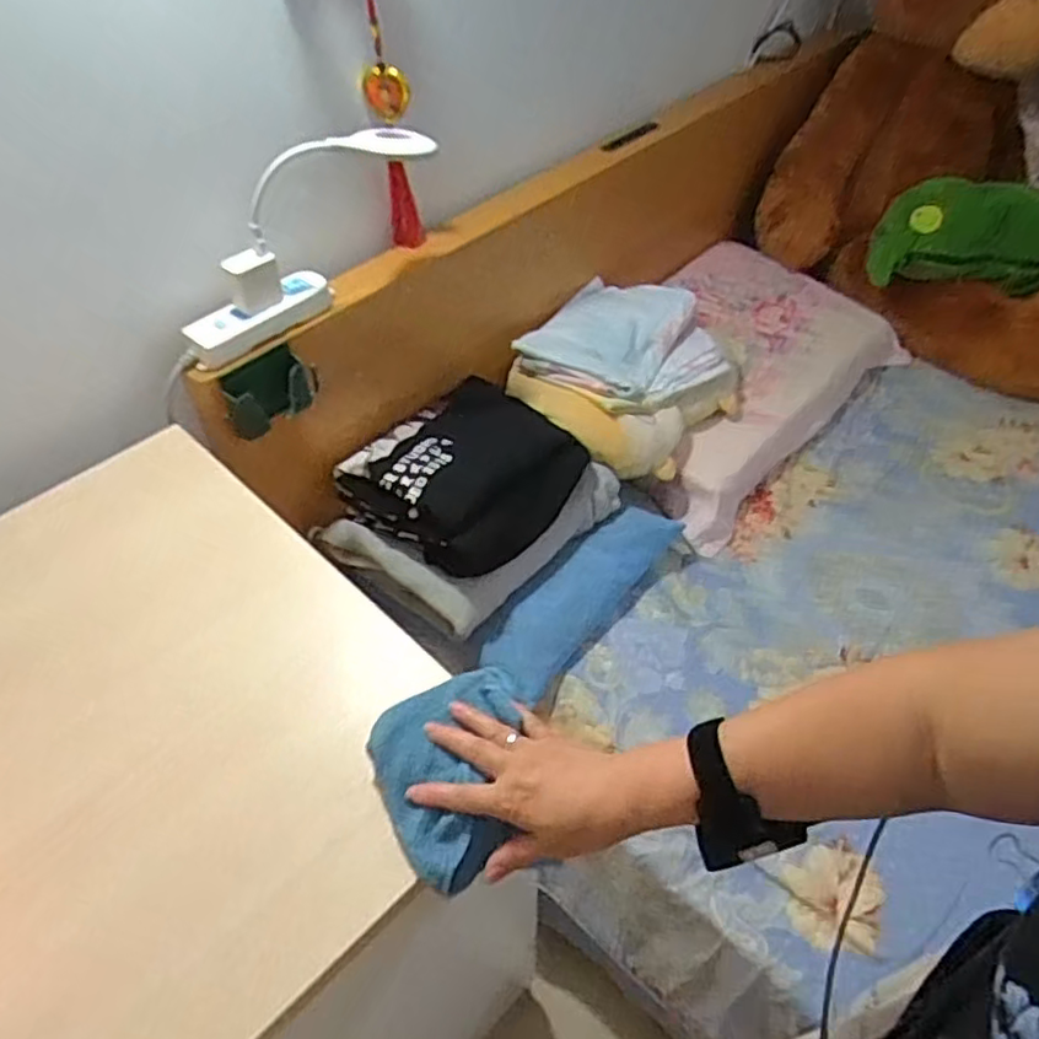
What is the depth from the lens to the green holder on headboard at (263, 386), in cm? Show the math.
Edge pixels: (226, 417), (314, 368)
Physical size across the line of sight ≈ 11.5 cm
Apparent size = √((314 - 226)² + (417 - 368)²) = 101 px
Focal length ≈ 780 px
Depth = focal length × physical size / apparent size = 780 × 11.5 / 101 = 88.8 cm
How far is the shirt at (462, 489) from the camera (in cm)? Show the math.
Edge pixels: (390, 429), (545, 532)
Physical size across the line of sight ≈ 25.3 cm
Apparent size = √((545 - 390)² + (532 - 429)²) = 186 px
Depth = focal length × physical size / apparent size = 780 × 25.3 / 186 = 106.1 cm
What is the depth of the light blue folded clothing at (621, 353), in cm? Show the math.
Edge pixels: (511, 349), (723, 349)
Physical size across the line of sight ≈ 32.9 cm
Apparent size = 723 - 511 = 212 px
Depth = focal length × physical size / apparent size = 780 × 32.9 / 212 = 121.0 cm
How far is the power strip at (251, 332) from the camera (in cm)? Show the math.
Edge pixels: (193, 352), (327, 281)
Physical size across the line of sight ≈ 17.7 cm
Apparent size = √((327 - 193)² + (352 - 281)²) = 152 px
Depth = focal length × physical size / apparent size = 780 × 17.7 / 152 = 90.8 cm
